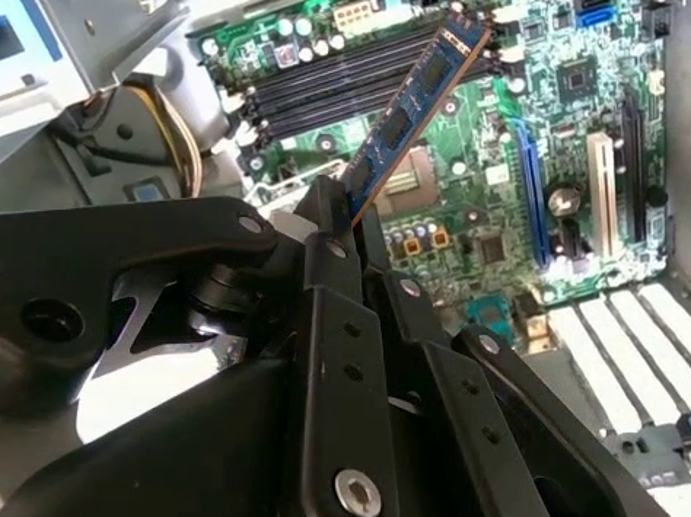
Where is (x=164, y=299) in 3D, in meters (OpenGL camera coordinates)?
(-0.033, -0.007, -0.104)

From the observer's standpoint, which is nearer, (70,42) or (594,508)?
(594,508)

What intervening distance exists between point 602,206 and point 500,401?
288 mm

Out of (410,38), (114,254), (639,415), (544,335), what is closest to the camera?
(114,254)

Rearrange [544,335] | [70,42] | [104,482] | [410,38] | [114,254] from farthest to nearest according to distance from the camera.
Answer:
[544,335], [410,38], [70,42], [114,254], [104,482]

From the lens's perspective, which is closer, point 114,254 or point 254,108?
point 114,254

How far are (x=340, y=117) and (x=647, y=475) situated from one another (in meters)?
0.246

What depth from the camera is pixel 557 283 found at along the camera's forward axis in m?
0.407

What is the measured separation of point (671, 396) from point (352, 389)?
317mm

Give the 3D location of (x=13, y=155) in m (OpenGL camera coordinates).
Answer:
(-0.173, 0.054, -0.289)

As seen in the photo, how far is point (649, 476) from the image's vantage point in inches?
11.57

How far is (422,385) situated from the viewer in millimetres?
95

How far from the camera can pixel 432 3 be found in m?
0.292

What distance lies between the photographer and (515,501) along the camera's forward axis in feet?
0.241

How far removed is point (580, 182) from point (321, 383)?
0.330 meters

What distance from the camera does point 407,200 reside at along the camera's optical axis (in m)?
0.363

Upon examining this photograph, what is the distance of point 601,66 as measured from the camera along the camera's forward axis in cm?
32.4

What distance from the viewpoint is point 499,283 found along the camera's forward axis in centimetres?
40.4

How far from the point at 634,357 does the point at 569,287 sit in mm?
66

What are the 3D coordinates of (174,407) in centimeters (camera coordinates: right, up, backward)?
(-2.1, -1.8, -7.1)

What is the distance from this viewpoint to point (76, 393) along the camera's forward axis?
0.070 meters

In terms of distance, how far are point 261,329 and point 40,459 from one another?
0.051m

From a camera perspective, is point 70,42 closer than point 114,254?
No
